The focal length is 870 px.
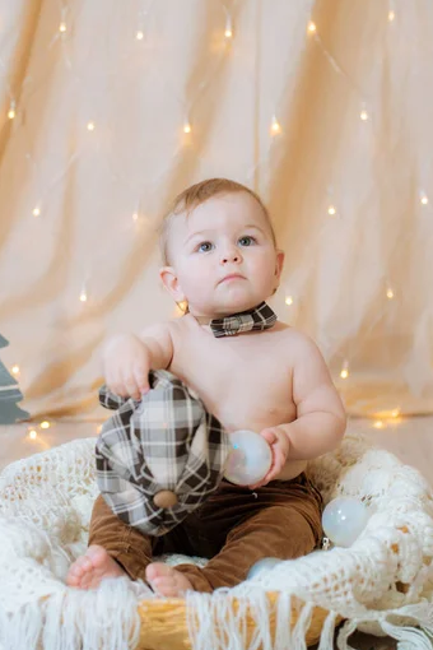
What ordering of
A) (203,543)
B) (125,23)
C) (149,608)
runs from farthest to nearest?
(125,23)
(203,543)
(149,608)

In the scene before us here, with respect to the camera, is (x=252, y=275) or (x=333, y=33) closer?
(x=252, y=275)

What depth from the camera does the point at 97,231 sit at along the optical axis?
2.09 m

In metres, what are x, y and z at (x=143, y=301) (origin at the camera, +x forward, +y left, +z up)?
(2.12, 0.18, 0.06)

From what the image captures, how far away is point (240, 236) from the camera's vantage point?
1.24 m

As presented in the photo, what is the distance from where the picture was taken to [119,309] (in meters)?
2.12

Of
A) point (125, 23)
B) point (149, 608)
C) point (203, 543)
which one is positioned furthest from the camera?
point (125, 23)

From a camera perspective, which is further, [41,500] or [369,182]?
[369,182]

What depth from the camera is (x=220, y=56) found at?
78.5 inches

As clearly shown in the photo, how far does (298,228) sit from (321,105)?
292 mm

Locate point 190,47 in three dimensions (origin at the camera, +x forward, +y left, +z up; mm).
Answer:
(1974, 59, 627)

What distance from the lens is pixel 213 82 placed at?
2.01m

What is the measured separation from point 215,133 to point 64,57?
15.2 inches

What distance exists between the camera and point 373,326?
2.14m

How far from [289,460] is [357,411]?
2.97 feet

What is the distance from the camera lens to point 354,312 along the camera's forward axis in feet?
6.99

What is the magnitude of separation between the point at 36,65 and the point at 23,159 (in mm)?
215

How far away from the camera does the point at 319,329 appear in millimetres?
2135

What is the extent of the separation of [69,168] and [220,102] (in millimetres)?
388

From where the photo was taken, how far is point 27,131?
2021 millimetres

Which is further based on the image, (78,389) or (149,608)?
(78,389)

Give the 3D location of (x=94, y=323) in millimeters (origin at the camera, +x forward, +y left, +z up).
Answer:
(2124, 297, 5)

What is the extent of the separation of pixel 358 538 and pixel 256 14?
132 cm
